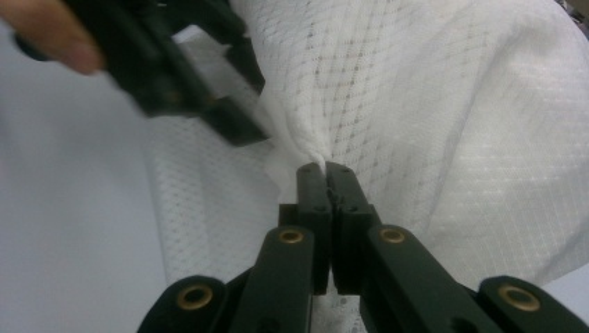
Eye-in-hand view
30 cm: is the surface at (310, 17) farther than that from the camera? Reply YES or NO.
NO

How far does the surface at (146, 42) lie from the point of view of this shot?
approximately 12.4 cm

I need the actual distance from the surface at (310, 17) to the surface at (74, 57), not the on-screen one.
approximately 9.8 cm

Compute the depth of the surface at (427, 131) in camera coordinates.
approximately 12.7 cm

